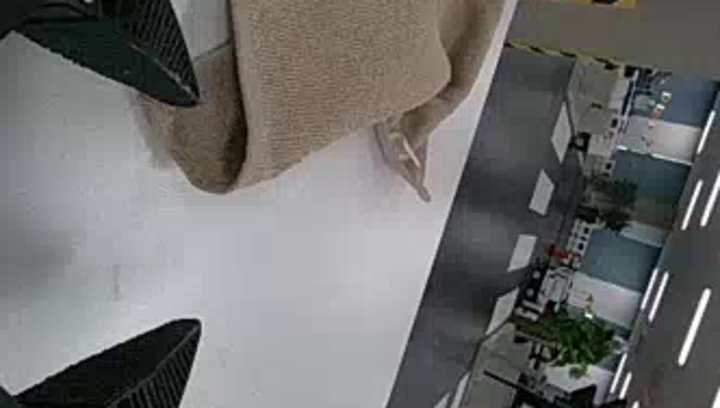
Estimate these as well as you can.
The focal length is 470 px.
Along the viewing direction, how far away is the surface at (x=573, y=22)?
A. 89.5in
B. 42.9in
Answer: A
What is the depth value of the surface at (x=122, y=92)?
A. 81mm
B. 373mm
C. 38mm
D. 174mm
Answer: D
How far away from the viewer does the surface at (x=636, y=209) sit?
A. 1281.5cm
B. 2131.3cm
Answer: A
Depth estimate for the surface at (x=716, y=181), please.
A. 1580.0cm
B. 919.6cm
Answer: B
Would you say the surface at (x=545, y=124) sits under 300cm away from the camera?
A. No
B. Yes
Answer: A
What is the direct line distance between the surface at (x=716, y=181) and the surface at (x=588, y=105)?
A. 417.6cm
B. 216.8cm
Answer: A
